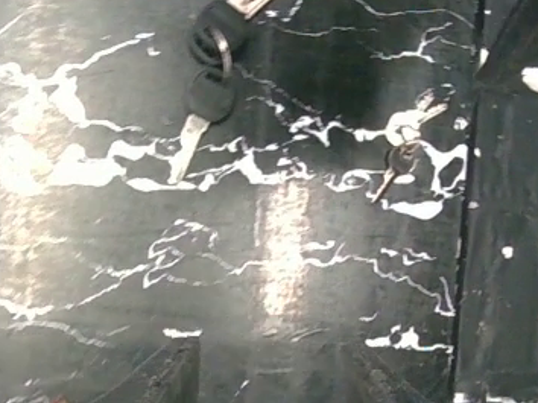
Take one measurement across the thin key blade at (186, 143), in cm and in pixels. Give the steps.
True span: about 3.1 cm
Edges: (168, 180), (200, 117)
Apparent span = sqrt((200 - 168)^2 + (180 - 117)^2) = 71 px
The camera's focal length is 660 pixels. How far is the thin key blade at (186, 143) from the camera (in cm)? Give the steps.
Distance = focal length * true span / apparent span = 660 * 3.1 / 71 = 28.8 cm
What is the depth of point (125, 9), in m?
0.290
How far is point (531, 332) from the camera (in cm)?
33.3
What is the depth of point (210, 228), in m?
0.298
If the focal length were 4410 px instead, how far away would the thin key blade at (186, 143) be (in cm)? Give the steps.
Distance = focal length * true span / apparent span = 4410 * 3.1 / 71 = 192.5 cm
